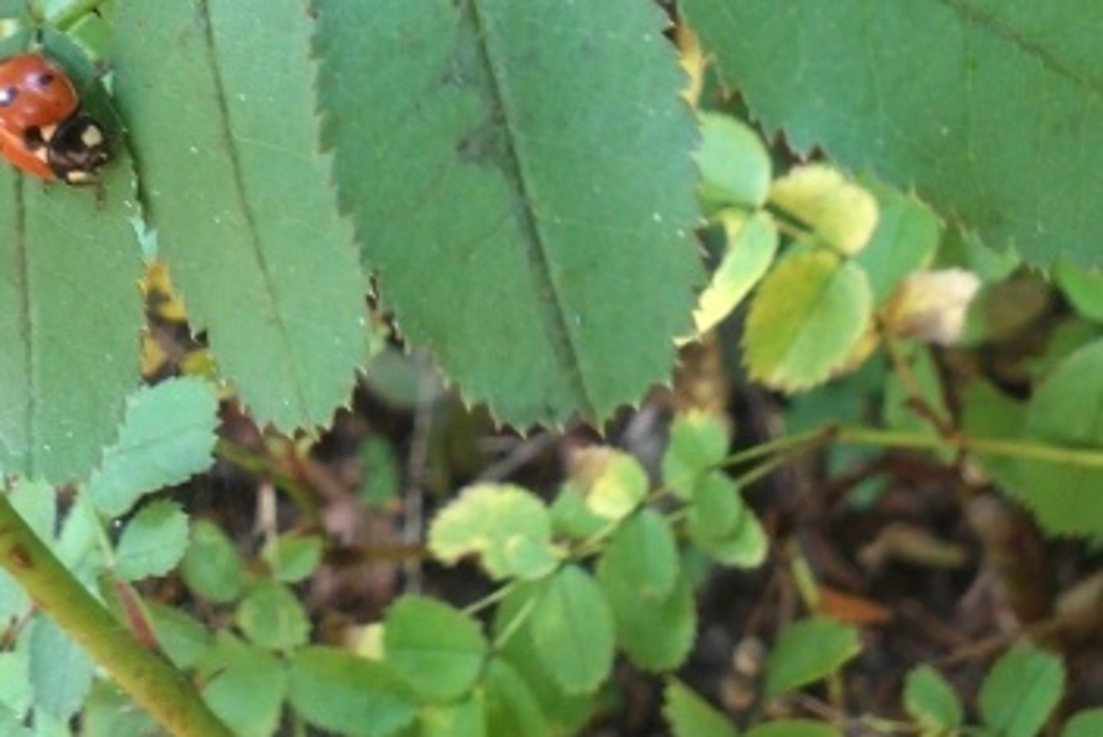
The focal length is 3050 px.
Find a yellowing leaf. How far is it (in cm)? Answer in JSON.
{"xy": [806, 321], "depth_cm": 22.7}
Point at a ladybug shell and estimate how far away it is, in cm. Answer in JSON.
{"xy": [39, 120], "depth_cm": 16.5}
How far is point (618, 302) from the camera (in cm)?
15.1
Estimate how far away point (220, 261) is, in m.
0.161
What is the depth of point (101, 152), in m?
0.166
